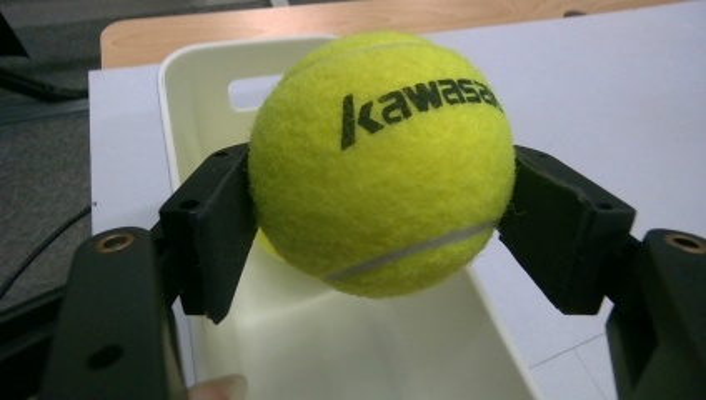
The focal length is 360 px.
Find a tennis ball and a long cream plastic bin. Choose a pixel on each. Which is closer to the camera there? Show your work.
Tennis ball: pixel (380, 162), depth ~ 7.4 cm
Long cream plastic bin: pixel (320, 344), depth ~ 19.8 cm
Comparison: 7.4 < 19.8
Closer to the camera: tennis ball
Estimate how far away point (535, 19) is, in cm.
45.4
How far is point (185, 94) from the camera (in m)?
0.18
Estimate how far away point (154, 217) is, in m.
0.23
